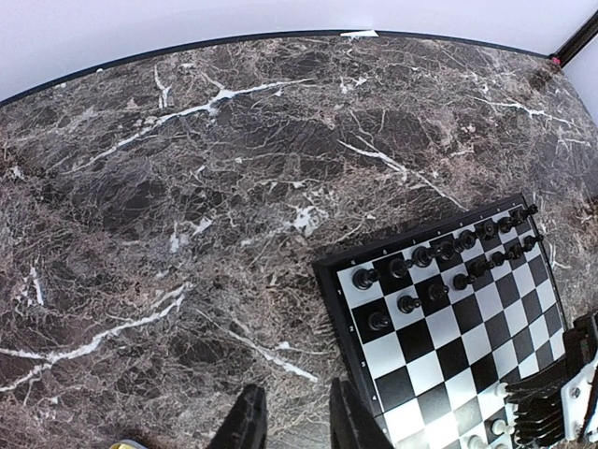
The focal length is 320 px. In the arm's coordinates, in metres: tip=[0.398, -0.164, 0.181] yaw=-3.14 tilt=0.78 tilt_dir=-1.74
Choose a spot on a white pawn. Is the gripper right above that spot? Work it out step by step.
White pawn: pixel (501, 427)
Spot straight below the gripper: (263, 360)
Offset right in the picture ≈ 0.225 m
Offset up in the picture ≈ -0.092 m
Picture right, in the arm's axes = (cos(yaw), sin(yaw)) = (cos(-3.14), sin(-3.14)) = (-1.000, -0.002)
Picture up, in the arm's axes = (-sin(yaw), cos(yaw)) = (0.002, -1.000)
Move = offset right · picture right + offset up · picture up = 0.225 · (-1.000, -0.002) + (-0.092) · (0.002, -1.000) = (-0.225, 0.092) m
Target = tip + move = (0.398, -0.164) + (-0.225, 0.092) = (0.173, -0.072) m
Length of the move = √((-0.225)² + 0.092²) = 0.243 m
Lined up (within 0.02 m)? 0.243 ≥ 0.02, so no
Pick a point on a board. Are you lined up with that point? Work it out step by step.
Board: pixel (426, 373)
Spot straight below the gripper: (263, 360)
Offset right in the picture ≈ 0.139 m
Offset up in the picture ≈ -0.021 m
Picture right, in the arm's axes = (cos(yaw), sin(yaw)) = (cos(-3.14), sin(-3.14)) = (-1.000, -0.002)
Picture up, in the arm's axes = (-sin(yaw), cos(yaw)) = (0.002, -1.000)
Move = offset right · picture right + offset up · picture up = 0.139 · (-1.000, -0.002) + (-0.021) · (0.002, -1.000) = (-0.139, 0.021) m
Target = tip + move = (0.398, -0.164) + (-0.139, 0.021) = (0.259, -0.143) m
Length of the move = √((-0.139)² + 0.021²) = 0.141 m
Lined up (within 0.02 m)? 0.141 ≥ 0.02, so no
